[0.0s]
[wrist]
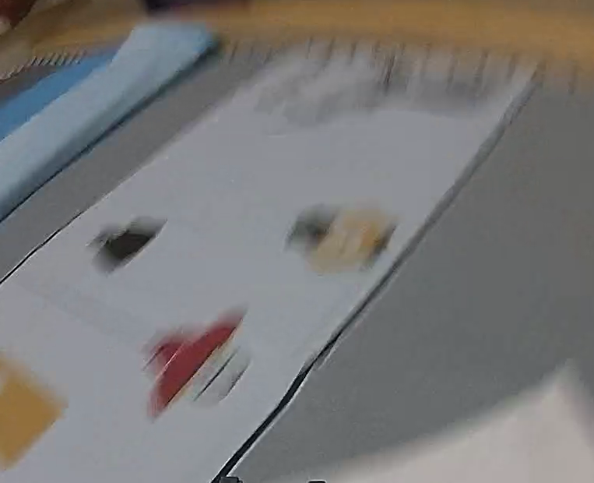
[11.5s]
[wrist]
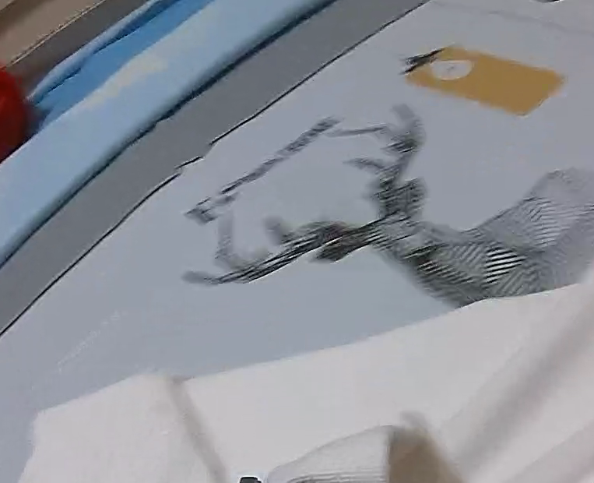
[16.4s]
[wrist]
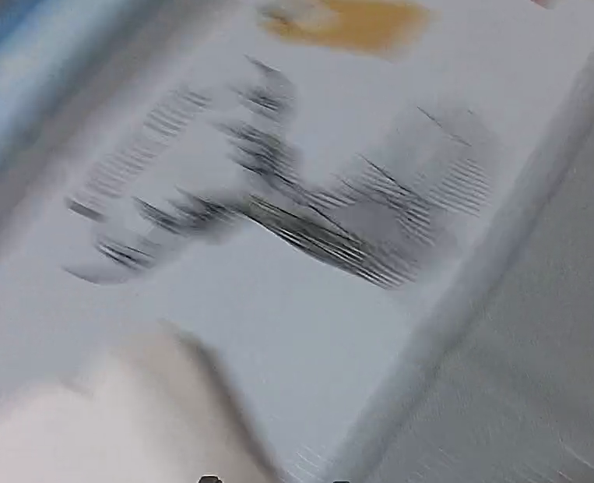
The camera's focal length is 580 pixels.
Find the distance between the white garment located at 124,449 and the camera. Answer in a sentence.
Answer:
The camera is separated from the white garment located at 124,449 by 10.1 inches.
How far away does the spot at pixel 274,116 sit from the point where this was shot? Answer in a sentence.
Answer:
The depth of the spot at pixel 274,116 is 14.1 inches.
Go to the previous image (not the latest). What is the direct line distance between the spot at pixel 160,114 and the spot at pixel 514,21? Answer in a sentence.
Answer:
The straight-line distance between the spot at pixel 160,114 and the spot at pixel 514,21 is 13.0 inches.
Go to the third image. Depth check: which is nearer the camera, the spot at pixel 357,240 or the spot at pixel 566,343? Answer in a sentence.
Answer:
Comparing how far the spot at pixel 357,240 and the spot at pixel 566,343 are from the camera, the nearer is the spot at pixel 566,343.
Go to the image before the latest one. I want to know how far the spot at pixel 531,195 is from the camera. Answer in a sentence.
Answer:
Relative to the camera, the spot at pixel 531,195 sits at a depth of 11.8 inches.
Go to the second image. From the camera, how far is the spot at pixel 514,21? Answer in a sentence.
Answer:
The spot at pixel 514,21 is at a depth of 17.6 inches.
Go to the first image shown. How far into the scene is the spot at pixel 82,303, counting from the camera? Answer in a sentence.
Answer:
Seen from the camera, the spot at pixel 82,303 lies at a depth of 17.1 inches.
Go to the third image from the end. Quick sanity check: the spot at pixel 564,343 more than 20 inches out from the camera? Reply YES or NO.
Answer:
NO
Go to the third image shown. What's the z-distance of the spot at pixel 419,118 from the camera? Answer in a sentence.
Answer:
The camera is separated from the spot at pixel 419,118 by 12.2 inches.
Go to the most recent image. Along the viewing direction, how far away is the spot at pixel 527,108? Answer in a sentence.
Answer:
The camera's distance to the spot at pixel 527,108 comes out to 11.3 inches.
